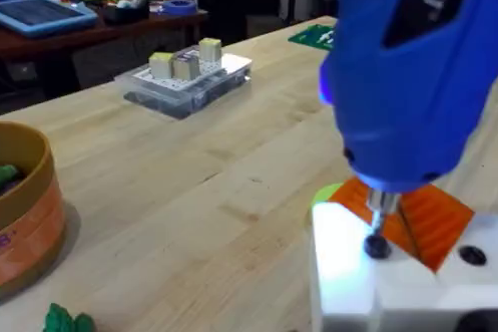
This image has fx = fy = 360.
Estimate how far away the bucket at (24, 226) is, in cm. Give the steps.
Real size ≈ 13.6 cm
Edge pixels: (22, 124), (22, 289)
Apparent size = 289 - 124 = 165 px
Distance = focal length * real size / apparent size = 360 * 13.6 / 165 = 29.7 cm
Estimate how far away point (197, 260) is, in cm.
33.6
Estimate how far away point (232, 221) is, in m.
0.375
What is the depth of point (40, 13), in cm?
89.4
